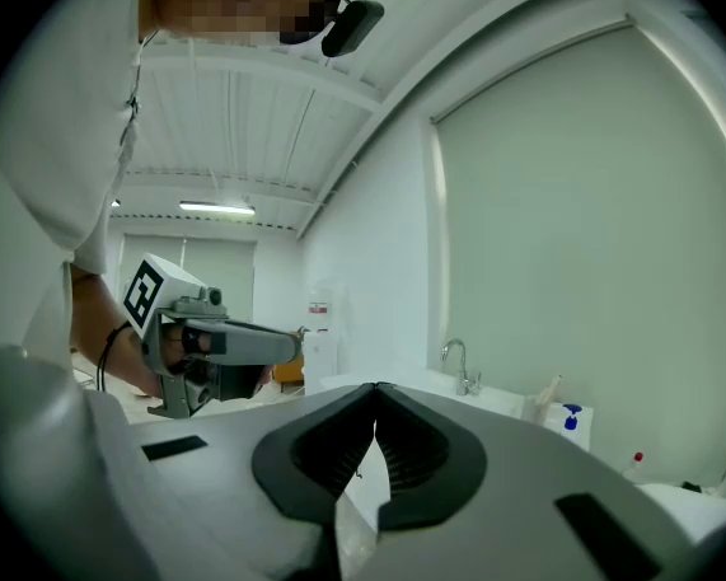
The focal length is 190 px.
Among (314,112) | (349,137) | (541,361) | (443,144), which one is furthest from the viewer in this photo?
(349,137)

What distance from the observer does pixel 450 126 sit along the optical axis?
41.15 inches

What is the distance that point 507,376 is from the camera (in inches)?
28.61

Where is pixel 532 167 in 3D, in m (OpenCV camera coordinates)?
(0.819, -0.605, 0.624)

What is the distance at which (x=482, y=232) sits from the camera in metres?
0.896

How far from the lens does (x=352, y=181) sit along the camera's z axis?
208.9cm

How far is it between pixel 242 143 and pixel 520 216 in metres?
2.809

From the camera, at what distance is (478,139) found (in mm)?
866

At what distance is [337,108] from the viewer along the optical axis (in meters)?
1.406

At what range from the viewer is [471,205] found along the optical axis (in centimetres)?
95.4

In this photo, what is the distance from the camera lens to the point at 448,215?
3.616 feet

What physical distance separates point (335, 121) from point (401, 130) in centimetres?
79.2

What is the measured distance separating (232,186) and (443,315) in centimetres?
326.4

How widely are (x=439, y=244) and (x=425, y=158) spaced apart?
2.027ft

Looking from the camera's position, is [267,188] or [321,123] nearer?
[321,123]

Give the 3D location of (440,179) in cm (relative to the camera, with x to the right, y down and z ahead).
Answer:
(51.9, -75.5, 111.8)

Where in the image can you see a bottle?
(571, 417)

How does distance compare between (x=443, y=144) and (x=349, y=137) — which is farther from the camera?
(x=349, y=137)
